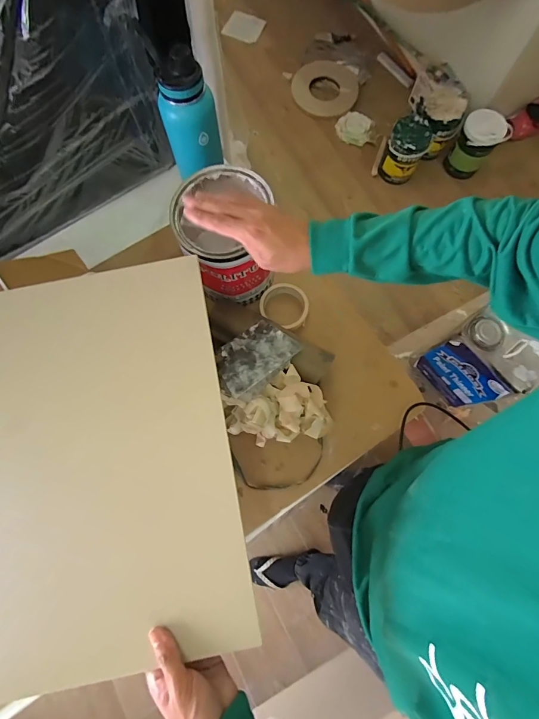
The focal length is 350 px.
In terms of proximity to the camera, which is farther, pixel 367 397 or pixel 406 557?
pixel 367 397

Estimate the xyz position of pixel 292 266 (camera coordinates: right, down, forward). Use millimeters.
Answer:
(29, -118, 451)

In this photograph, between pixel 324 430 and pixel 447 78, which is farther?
pixel 447 78

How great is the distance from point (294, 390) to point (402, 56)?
2096 millimetres

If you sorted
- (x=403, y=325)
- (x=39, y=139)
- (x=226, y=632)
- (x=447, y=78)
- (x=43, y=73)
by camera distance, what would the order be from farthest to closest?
(x=447, y=78)
(x=403, y=325)
(x=39, y=139)
(x=43, y=73)
(x=226, y=632)

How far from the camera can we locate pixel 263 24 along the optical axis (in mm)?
1812

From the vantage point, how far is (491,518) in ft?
1.013

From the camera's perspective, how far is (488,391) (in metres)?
0.678

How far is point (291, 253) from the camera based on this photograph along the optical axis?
43.6 centimetres

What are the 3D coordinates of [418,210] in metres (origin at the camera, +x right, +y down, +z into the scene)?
(0.180, -0.180, 0.428)

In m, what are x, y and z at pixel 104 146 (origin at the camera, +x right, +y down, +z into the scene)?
(-0.307, -0.395, 0.656)

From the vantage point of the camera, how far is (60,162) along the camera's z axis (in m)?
0.623

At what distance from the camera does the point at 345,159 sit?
169.8cm

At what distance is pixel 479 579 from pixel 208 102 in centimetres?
71.5

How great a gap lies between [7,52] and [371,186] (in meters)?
1.530

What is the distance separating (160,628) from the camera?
398 mm

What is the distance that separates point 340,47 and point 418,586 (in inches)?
92.95

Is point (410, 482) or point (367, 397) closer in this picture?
point (410, 482)

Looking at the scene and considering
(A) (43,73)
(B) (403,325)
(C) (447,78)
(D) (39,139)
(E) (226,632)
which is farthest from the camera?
(C) (447,78)

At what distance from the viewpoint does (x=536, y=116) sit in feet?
5.735

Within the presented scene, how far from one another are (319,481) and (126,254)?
606 mm

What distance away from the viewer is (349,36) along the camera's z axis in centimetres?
184.3

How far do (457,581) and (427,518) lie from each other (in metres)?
0.083
